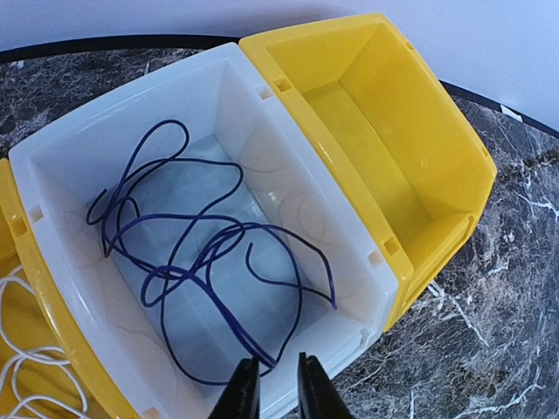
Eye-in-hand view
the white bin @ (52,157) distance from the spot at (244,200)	11.8 cm
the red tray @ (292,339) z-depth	not in view
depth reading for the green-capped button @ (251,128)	green-capped button not visible
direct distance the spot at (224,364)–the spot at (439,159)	20.3 cm
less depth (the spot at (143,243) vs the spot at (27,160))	the spot at (27,160)
